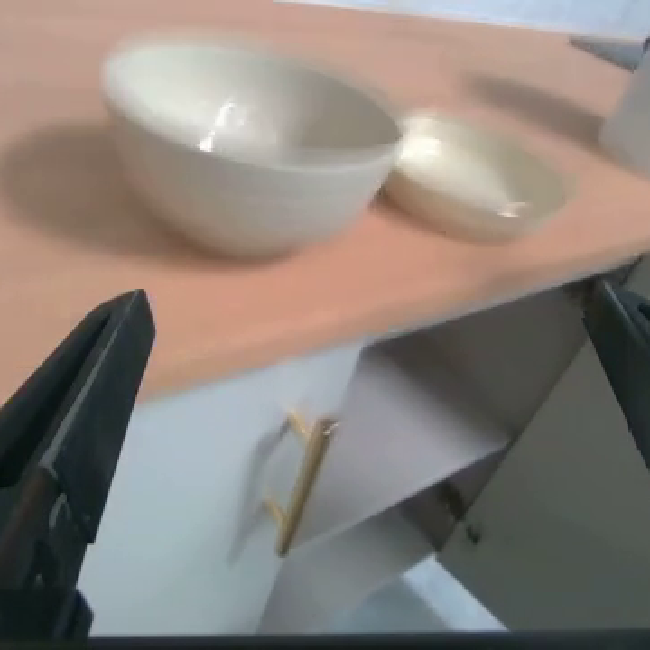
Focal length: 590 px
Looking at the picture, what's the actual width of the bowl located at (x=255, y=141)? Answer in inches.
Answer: 5.1 inches
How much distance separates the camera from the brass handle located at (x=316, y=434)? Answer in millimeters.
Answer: 359 millimeters
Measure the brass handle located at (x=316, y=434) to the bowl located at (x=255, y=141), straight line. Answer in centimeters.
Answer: 18.7 centimeters
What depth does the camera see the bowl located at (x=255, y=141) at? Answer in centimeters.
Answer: 37.3 centimeters
